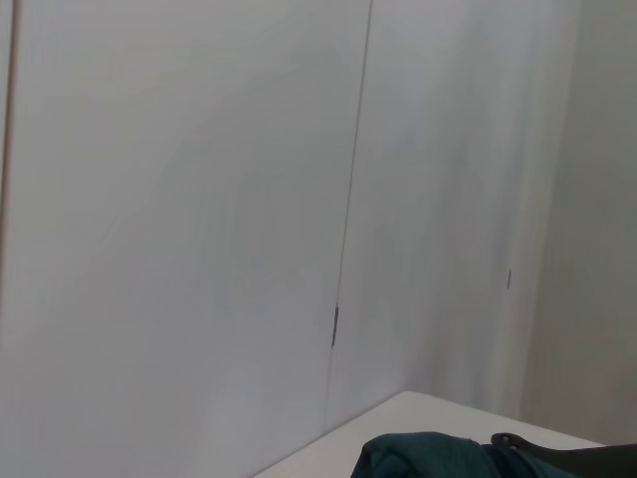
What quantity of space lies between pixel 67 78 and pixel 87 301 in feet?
0.427

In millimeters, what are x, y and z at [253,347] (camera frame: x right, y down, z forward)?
(-50, 90, 520)

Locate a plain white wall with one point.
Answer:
(180, 199)

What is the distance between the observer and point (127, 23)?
364mm

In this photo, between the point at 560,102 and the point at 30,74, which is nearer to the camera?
the point at 30,74

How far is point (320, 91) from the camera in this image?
55.0 centimetres

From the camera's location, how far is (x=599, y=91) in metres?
1.465

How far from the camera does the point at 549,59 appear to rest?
1.260 m

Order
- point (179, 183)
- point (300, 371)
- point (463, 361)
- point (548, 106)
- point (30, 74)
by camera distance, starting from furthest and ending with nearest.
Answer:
point (548, 106) → point (463, 361) → point (300, 371) → point (179, 183) → point (30, 74)

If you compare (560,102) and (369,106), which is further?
(560,102)

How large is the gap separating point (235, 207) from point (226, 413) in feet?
0.563

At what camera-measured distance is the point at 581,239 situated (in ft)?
4.847

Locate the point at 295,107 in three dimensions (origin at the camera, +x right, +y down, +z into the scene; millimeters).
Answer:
(-14, -116, 521)

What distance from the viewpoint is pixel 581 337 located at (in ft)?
4.845

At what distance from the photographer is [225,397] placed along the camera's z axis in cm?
49.8

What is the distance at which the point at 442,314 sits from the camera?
925mm

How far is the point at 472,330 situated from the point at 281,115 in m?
0.696

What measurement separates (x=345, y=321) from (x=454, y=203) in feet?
1.069
